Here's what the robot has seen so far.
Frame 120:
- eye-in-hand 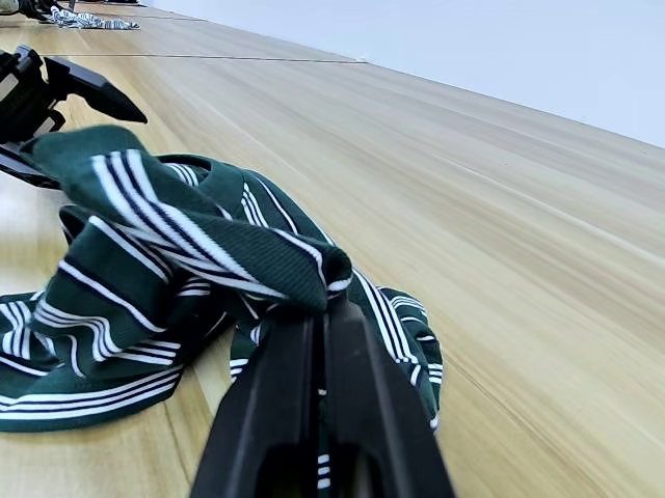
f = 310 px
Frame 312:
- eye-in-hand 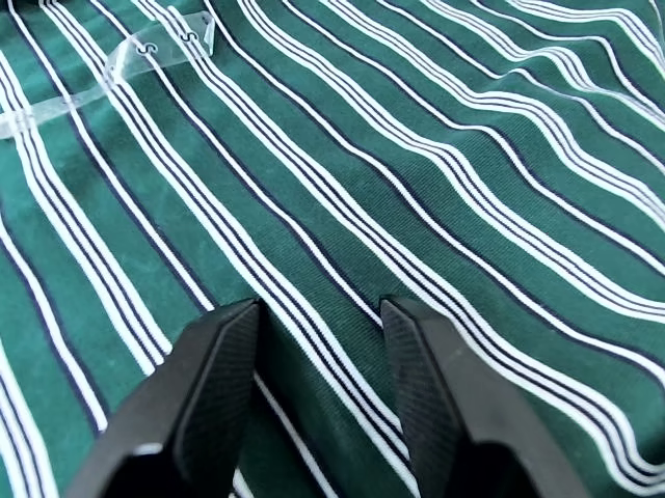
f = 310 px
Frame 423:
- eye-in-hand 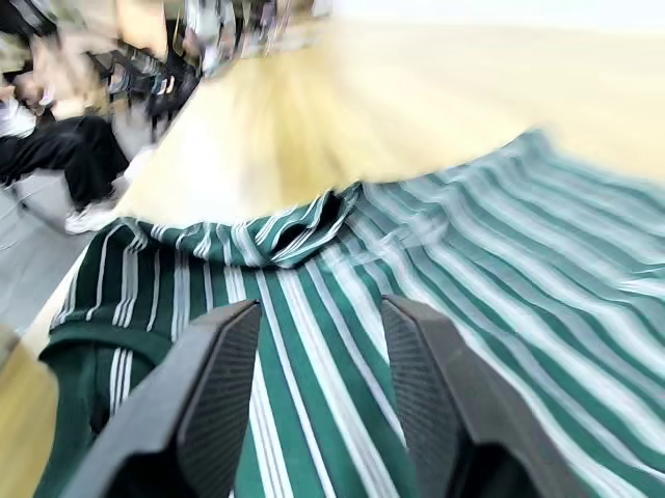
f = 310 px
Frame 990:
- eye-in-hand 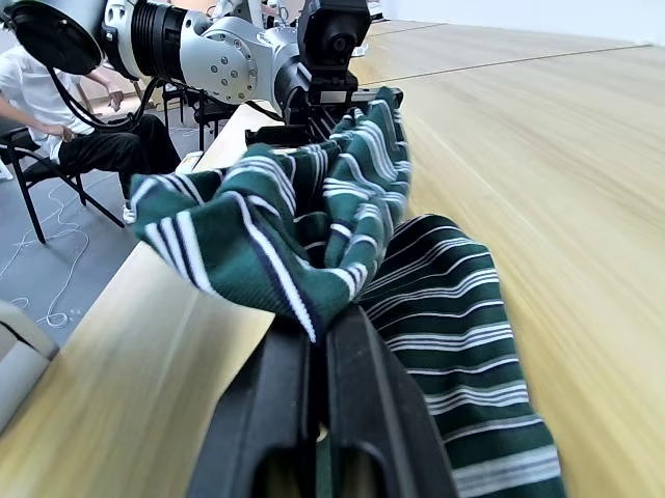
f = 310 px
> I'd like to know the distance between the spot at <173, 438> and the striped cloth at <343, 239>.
163 mm
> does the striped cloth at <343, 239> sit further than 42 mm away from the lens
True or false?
true
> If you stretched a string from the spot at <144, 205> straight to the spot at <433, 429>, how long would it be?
79 mm
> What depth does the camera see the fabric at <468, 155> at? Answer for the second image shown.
121 mm
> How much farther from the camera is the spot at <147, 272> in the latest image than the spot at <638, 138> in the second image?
176 mm
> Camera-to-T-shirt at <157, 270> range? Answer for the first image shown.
122 mm
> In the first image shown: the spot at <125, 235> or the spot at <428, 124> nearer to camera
the spot at <125, 235>
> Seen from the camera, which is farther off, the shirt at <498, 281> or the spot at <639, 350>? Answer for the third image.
the shirt at <498, 281>
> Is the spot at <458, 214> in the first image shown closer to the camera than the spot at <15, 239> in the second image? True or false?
false
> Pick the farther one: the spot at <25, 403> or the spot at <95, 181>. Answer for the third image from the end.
the spot at <95, 181>
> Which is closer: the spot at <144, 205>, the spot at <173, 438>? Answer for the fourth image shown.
the spot at <144, 205>
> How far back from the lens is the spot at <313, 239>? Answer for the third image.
235 mm
